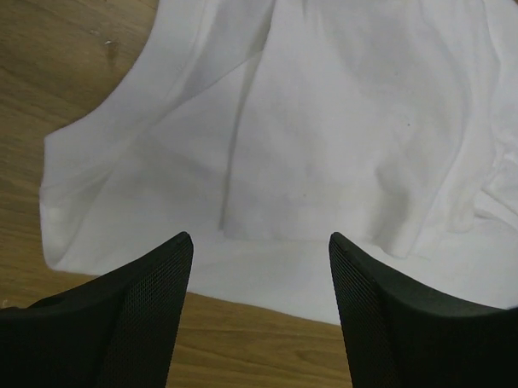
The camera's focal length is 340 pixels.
I want to know how far the white cloth at <381, 121> is from the camera. Roughly is fine.
=> 21 cm
How far must the arm move sideways so the gripper is aligned with the white cloth at <381, 121>? Roughly is fine.
=> 8 cm right
